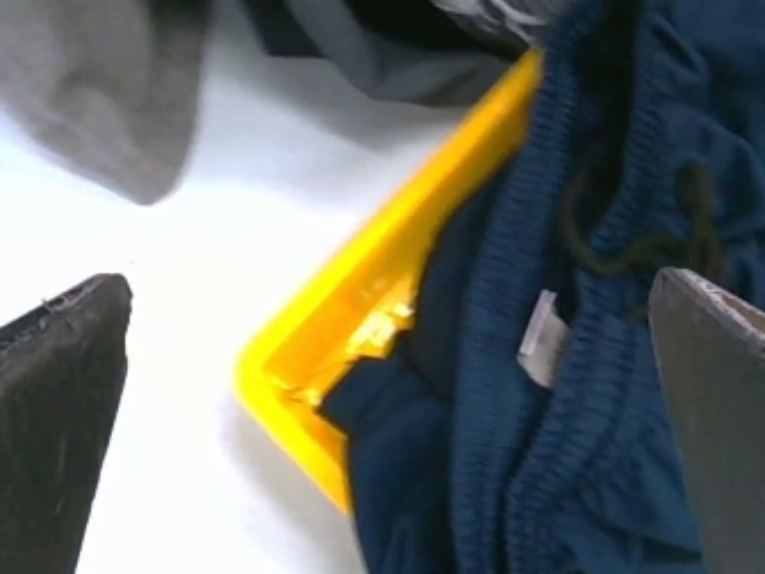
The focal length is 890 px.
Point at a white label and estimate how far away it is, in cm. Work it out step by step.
Pixel: (545, 333)
Edge pixels: (531, 380), (555, 301)
Span in pixels = sqrt((555 - 531)**2 + (380 - 301)**2) = 83 px
True span ~ 3.3 cm
Depth = focal length * true span / span in pixels = 890 * 3.3 / 83 = 35.4 cm
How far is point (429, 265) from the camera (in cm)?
42.9
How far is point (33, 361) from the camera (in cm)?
11.0
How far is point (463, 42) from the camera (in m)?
0.446
